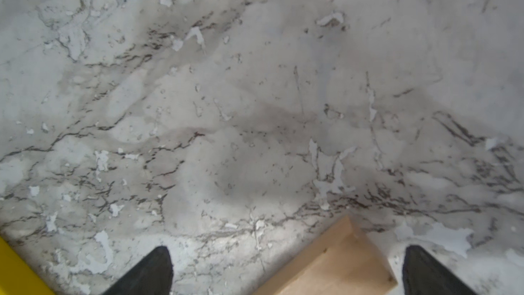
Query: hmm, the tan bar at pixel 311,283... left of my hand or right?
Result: Looks like right.
